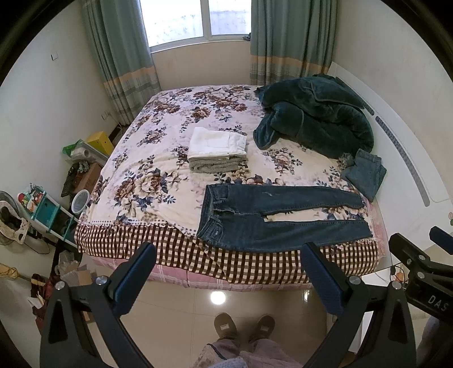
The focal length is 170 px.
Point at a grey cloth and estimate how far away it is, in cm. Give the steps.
Pixel: (228, 164)
Edges: (189, 166), (238, 164)
Apparent span = √((238 - 189)² + (166 - 164)²) = 49 px
Physical span ≈ 27.3 cm
Distance from the camera = focal length · physical span / apparent span = 170 · 27.3 / 49 = 94.7 cm
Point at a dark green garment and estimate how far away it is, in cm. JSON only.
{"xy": [316, 110], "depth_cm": 92.9}
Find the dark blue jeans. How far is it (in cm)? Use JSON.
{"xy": [233, 211], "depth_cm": 80.2}
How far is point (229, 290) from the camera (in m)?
0.691
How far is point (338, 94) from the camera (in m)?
0.857
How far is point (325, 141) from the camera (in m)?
0.948
